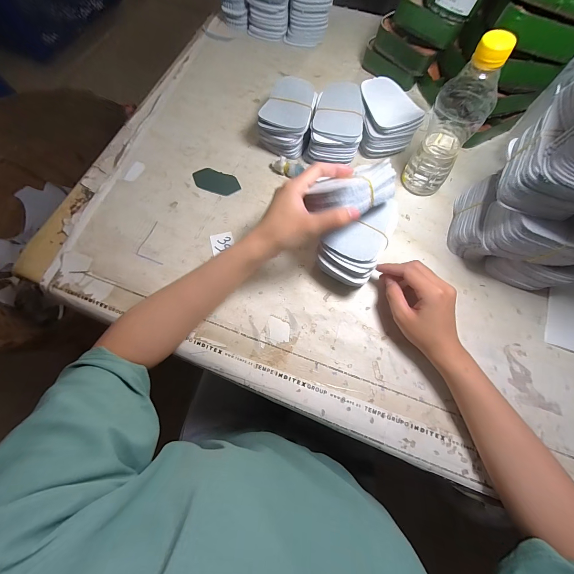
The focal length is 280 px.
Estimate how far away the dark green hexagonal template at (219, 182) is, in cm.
43.1
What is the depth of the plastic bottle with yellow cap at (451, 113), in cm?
34.2
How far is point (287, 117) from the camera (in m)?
0.400
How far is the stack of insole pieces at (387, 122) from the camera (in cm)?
42.8
